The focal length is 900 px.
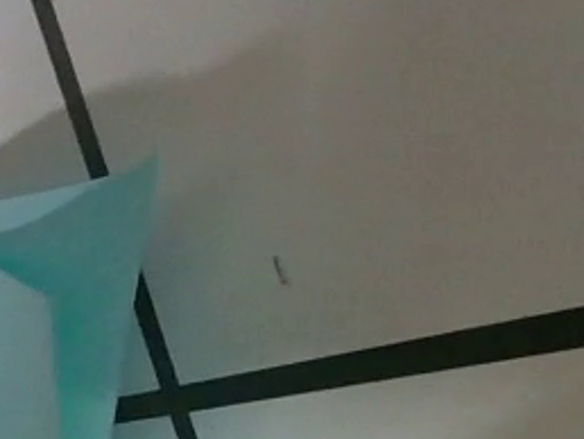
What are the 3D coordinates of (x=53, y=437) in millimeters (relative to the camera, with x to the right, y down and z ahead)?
(-38, 35, 137)

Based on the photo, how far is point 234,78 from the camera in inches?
4.30

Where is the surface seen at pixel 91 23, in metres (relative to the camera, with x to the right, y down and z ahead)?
(-0.027, -0.026, 0.121)

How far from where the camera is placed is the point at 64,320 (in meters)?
0.132

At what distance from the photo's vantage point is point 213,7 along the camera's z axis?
4.29 inches

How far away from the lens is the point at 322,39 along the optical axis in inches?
4.00

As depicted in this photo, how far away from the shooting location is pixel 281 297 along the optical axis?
0.111 m

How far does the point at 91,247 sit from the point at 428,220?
5.1cm

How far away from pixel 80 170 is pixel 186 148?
2.1 centimetres

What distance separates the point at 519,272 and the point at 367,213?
17 millimetres

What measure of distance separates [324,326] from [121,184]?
0.035 m

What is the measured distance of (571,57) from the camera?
0.088 metres

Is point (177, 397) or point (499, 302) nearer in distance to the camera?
point (499, 302)

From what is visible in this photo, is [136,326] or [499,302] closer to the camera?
[499,302]

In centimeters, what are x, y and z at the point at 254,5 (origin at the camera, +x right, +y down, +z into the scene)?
(-0.5, -2.4, 10.6)

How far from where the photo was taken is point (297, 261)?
0.109 m

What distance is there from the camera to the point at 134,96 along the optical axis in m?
0.118

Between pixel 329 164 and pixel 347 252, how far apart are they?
0.033 feet

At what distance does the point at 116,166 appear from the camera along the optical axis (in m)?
0.123

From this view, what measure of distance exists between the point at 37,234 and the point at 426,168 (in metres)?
0.063
